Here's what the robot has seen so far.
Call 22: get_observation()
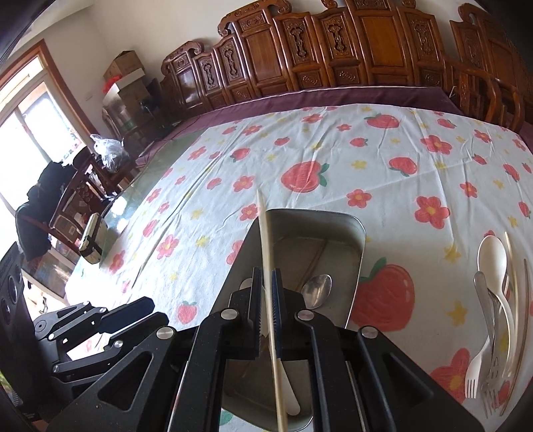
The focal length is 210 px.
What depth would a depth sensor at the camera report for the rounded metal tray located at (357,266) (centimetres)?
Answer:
20.7
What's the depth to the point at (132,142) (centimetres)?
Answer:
132.3
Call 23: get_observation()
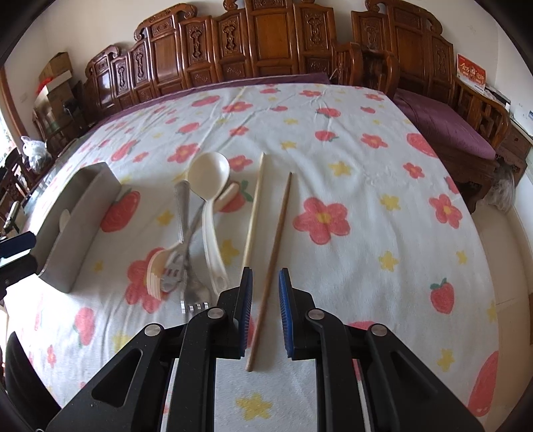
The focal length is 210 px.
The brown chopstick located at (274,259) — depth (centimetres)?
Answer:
17.7
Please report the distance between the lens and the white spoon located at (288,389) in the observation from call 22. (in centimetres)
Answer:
14.6
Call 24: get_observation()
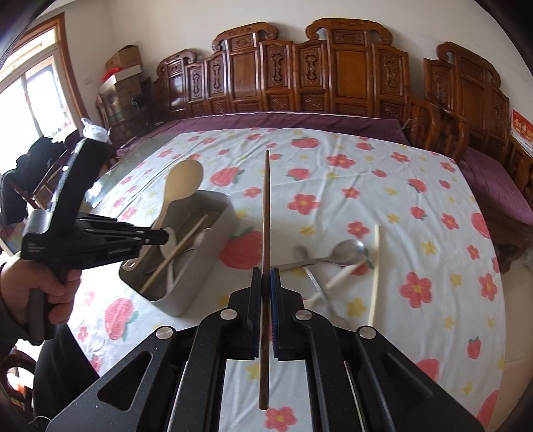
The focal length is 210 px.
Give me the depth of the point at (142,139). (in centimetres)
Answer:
134.8
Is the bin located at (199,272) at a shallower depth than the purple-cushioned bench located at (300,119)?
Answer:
Yes
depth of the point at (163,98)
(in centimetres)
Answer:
149.9
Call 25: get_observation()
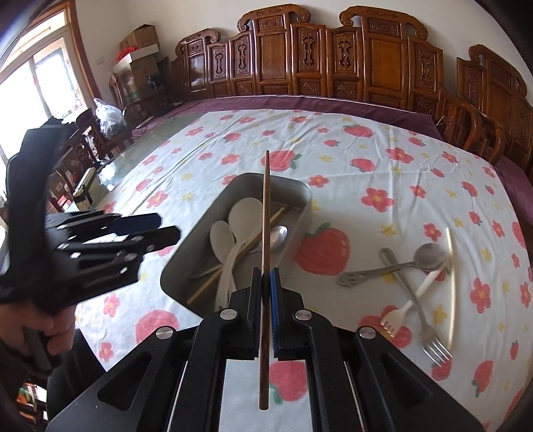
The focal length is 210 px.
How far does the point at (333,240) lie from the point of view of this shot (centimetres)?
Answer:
26.9
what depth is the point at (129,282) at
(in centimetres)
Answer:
10.4
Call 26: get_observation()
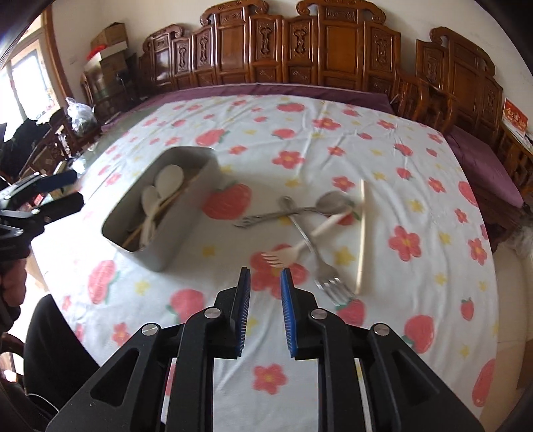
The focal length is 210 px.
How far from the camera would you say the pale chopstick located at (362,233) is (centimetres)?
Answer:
25.3
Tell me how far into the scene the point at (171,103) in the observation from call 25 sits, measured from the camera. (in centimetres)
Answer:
153.3
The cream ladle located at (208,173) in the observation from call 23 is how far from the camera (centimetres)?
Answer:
23.2
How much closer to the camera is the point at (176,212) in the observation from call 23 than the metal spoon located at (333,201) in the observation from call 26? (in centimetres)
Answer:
5.4
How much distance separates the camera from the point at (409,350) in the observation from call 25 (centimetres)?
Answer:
15.4
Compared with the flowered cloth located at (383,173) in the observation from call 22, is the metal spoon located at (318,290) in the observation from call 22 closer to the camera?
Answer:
Yes
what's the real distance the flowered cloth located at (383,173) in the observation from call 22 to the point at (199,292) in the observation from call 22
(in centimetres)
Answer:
32.5
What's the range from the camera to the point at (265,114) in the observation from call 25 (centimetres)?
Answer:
60.9
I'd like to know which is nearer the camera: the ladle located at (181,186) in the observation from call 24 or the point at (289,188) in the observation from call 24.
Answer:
ladle located at (181,186) in the observation from call 24
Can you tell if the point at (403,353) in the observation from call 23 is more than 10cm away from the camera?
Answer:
No
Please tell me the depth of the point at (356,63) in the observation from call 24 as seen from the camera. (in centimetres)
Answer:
81.0
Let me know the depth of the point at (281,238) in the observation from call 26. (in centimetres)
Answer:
26.2
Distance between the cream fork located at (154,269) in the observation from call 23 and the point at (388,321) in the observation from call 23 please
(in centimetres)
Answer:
20.1
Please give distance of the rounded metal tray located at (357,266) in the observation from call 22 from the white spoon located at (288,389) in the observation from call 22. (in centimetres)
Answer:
14.8
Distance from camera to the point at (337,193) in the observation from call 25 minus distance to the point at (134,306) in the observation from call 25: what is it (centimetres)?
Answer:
8.0
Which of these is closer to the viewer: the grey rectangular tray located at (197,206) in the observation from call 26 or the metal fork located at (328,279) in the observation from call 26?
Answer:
metal fork
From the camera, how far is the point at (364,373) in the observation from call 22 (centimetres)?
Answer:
5.0
